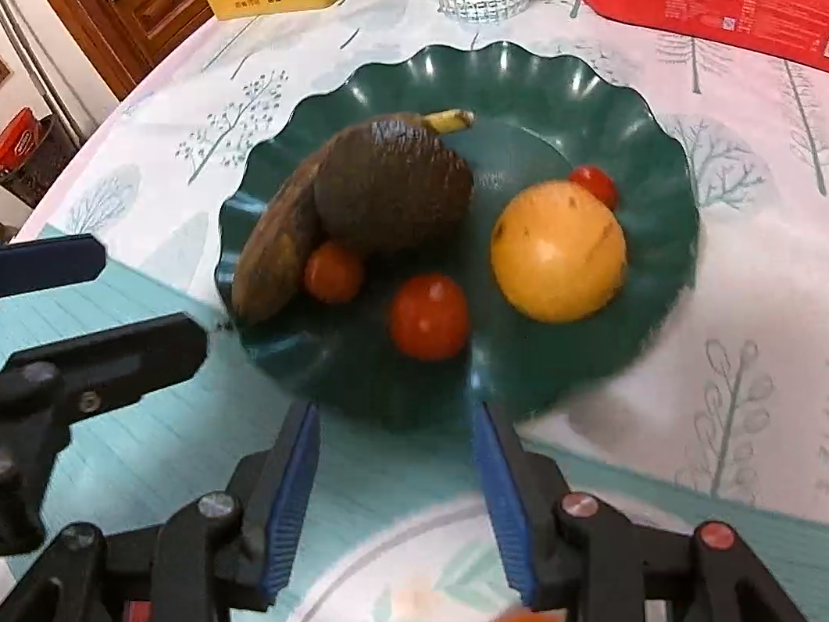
Prompt: Which way should I push the glossy red tomato at (430,328) to get it closer to the smooth round yellow-orange fruit at (556,247): right or left, from the camera's view?
Response: Right

Prompt: Moving the dark green leaf-shaped dish at (548,116) away from the photo's centre by pulling: which side is the puller on, right or left?
Response: Right

